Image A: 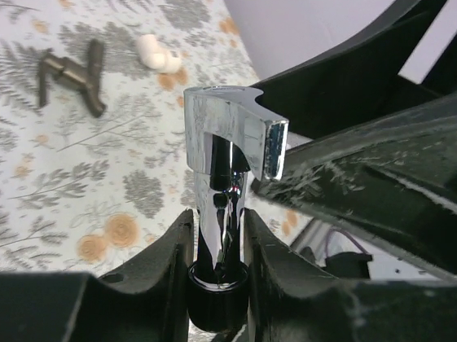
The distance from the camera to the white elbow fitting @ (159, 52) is 46 cm.
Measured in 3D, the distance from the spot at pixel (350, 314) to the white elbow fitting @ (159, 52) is 48 cm.
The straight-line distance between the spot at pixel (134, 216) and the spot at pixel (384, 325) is 37 cm.
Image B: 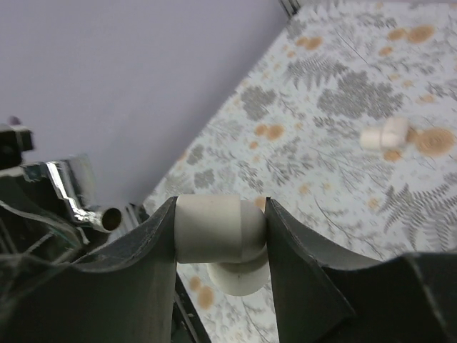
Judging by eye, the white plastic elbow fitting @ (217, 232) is 13 cm from the camera.
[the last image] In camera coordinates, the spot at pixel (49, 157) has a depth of 65 cm.
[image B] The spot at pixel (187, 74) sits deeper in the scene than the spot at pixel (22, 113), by 15 cm.
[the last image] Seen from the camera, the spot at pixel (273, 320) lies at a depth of 42 cm.
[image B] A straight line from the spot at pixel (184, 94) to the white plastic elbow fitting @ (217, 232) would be 68 cm long.
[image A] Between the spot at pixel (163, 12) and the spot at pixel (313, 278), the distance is 58 cm.
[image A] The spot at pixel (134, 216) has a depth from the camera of 38 cm.
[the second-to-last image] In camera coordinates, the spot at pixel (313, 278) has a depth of 7 cm.
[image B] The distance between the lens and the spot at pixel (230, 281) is 15 cm.
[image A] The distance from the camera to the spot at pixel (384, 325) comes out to 3 cm.
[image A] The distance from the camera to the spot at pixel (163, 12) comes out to 56 cm.
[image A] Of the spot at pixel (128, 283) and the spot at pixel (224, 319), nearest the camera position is the spot at pixel (128, 283).
